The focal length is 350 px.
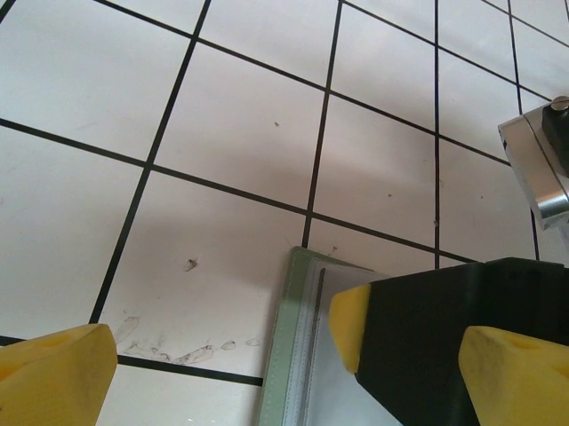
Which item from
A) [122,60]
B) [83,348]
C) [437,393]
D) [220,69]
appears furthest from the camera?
[220,69]

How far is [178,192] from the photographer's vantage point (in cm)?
19.9

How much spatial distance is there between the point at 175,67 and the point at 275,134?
0.08 meters

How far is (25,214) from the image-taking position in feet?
0.56

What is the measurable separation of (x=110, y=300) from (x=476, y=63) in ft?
1.21

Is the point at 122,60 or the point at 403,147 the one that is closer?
the point at 122,60

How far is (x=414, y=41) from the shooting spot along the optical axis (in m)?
0.31

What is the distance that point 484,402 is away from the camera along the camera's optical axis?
8.3cm

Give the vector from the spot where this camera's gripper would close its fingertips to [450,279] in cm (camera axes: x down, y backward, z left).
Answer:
(-1.4, -1.4, -5.0)

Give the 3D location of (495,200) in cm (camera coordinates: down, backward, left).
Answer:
(-1.2, -28.5, -17.4)

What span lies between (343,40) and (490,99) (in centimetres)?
15.4

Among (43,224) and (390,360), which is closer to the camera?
(390,360)

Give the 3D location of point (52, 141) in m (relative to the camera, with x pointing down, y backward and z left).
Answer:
(-0.039, -0.184, 0.122)

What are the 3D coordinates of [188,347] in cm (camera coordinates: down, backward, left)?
(6.7, -17.6, 4.8)

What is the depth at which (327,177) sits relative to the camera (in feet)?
0.78

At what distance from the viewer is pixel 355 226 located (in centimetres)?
23.2

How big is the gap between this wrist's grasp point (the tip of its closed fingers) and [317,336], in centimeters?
10.7

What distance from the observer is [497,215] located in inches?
11.03

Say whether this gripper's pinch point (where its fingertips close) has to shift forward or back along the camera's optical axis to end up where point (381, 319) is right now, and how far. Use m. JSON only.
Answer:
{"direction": "forward", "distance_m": 0.030}

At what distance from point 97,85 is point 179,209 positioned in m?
0.09

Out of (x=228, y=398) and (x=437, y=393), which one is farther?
(x=228, y=398)

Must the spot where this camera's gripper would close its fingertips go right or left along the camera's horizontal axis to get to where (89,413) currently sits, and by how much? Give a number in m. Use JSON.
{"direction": "left", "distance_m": 0.048}

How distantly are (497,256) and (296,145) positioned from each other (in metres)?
0.18

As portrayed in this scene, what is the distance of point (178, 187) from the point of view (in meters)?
0.20

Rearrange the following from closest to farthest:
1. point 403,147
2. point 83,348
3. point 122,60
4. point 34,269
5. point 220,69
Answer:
point 83,348
point 34,269
point 122,60
point 220,69
point 403,147

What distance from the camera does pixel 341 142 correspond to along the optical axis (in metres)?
0.25

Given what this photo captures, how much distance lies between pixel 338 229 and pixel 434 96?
163 mm
